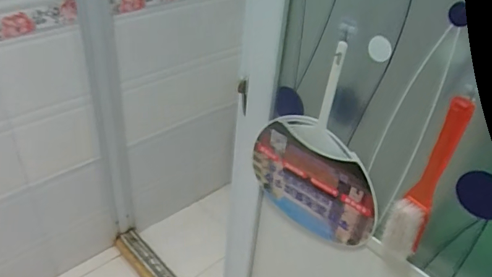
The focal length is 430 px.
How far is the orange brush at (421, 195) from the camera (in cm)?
50.4
